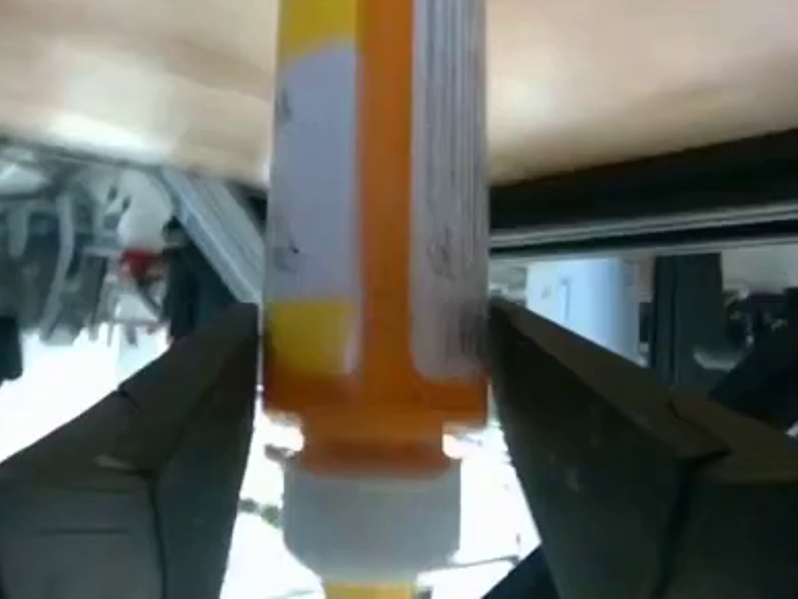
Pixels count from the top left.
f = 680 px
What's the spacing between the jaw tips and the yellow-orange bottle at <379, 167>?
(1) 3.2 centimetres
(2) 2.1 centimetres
(1)

